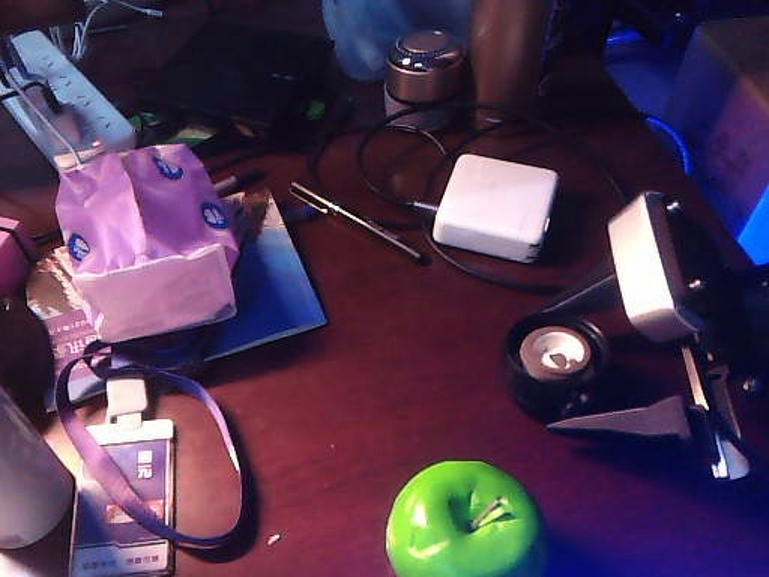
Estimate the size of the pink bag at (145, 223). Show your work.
Actual size ≈ 13.7 cm
Edge pixels: (128, 151), (171, 329)
Size in the image = sqrt((171 - 128)^2 + (329 - 151)^2) = 183 px
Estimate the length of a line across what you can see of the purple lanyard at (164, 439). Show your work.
Actual size ≈ 9.0 cm
Edge pixels: (103, 489), (213, 400)
Size in the image = sqrt((213 - 103)^2 + (489 - 400)^2) = 141 px
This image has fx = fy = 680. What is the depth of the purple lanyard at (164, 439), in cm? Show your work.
Depth = focal length * actual size / size in the image = 680 * 9.0 / 141 = 43.4 cm
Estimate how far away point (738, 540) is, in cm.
38.9
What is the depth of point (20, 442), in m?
0.37
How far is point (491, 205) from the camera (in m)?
0.51
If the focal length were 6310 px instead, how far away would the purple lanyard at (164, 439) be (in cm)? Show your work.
Depth = focal length * actual size / size in the image = 6310 * 9.0 / 141 = 402.8 cm
